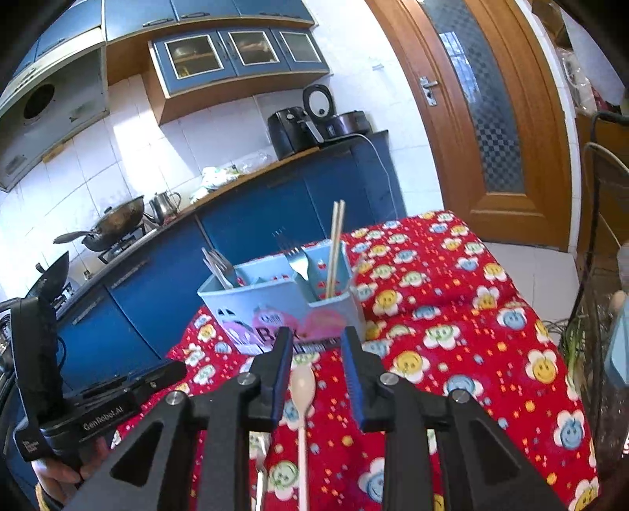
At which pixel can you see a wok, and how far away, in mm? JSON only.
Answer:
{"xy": [114, 224], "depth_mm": 627}

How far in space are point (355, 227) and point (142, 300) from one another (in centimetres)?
101.8

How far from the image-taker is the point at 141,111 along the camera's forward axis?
804 millimetres

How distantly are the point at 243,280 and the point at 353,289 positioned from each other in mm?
157

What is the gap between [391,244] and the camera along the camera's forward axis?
437 mm

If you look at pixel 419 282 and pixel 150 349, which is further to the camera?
pixel 150 349

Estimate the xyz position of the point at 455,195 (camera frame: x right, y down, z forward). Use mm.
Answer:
(836, -465, 1210)

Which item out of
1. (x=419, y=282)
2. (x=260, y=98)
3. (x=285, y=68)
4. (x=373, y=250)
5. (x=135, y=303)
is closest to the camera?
(x=419, y=282)

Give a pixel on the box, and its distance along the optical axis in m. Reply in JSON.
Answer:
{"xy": [275, 299], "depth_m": 0.251}

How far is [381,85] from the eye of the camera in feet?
3.605

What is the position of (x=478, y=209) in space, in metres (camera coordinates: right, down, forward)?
(0.962, -0.375, 1.153)

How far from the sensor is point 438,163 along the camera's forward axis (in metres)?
1.176

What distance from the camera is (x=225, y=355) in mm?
338

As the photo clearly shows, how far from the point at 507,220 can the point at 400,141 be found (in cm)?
81.0

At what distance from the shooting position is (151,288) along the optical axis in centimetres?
63.1

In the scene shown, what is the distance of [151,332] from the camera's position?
25.10 inches

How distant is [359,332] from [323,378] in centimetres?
6.8

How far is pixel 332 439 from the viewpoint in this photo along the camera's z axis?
17.6 centimetres

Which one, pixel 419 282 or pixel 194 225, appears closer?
pixel 419 282

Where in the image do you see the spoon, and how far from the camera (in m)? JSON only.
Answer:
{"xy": [303, 393], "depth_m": 0.226}
